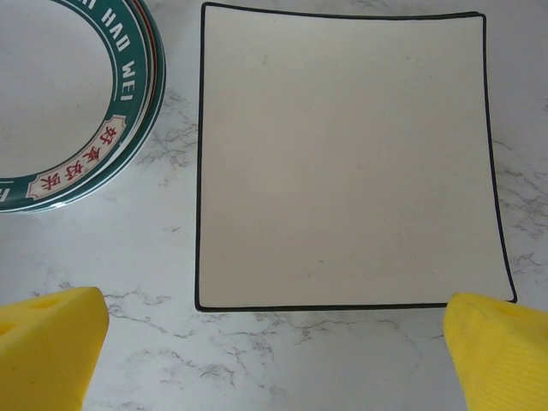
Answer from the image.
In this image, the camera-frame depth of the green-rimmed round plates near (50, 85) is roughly 23.2 cm.
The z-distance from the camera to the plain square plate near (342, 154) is 26.7 cm.
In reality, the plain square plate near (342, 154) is 23.1 cm wide.
